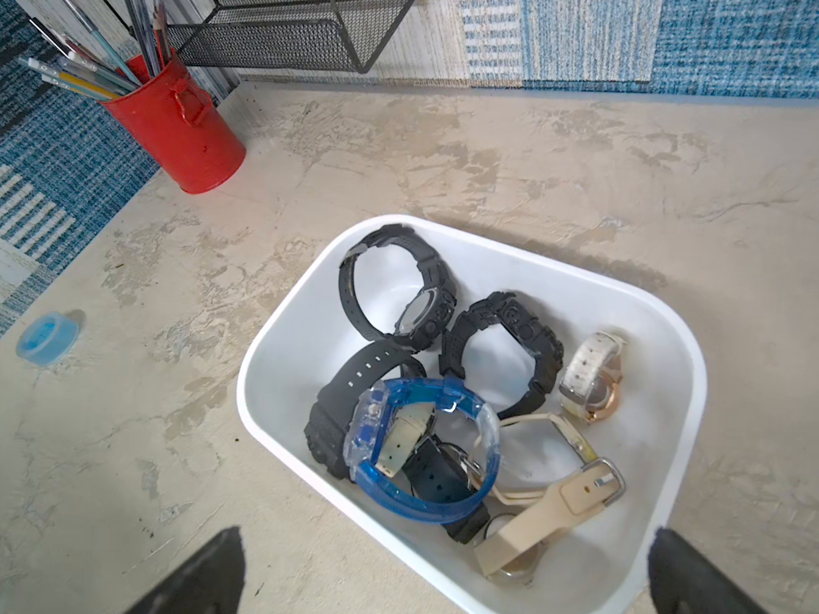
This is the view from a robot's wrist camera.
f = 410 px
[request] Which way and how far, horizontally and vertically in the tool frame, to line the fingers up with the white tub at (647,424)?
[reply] Right 11.5cm, down 6.7cm
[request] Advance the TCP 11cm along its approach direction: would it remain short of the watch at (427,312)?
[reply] Yes
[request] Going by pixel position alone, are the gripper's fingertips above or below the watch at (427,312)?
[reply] Below
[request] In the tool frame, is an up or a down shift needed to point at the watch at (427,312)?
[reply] Down
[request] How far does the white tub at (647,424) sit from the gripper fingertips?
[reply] 18.6cm
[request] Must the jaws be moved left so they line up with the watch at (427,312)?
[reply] Yes
